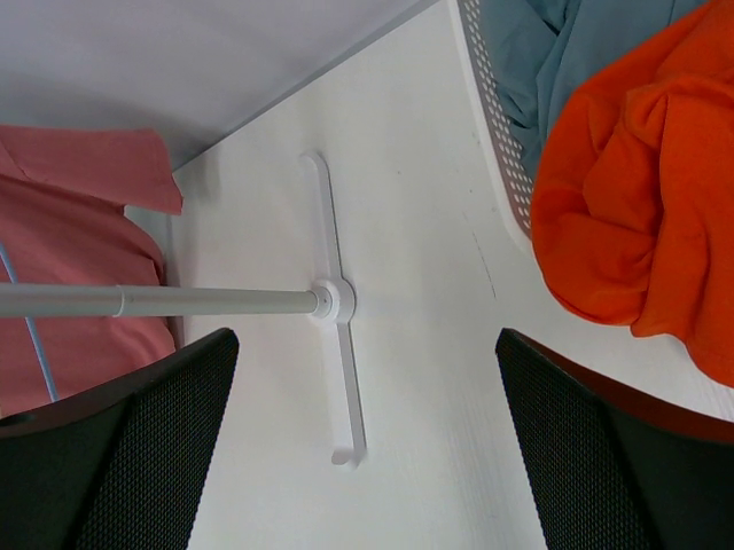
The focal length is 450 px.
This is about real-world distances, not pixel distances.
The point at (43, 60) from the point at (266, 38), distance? about 0.245 m
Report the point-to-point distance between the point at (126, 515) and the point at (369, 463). about 0.444 m
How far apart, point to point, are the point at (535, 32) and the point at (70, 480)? about 0.394 m
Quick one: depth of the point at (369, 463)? about 0.495 m
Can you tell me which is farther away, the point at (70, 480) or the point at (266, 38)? the point at (266, 38)
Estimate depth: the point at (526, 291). about 0.420 m
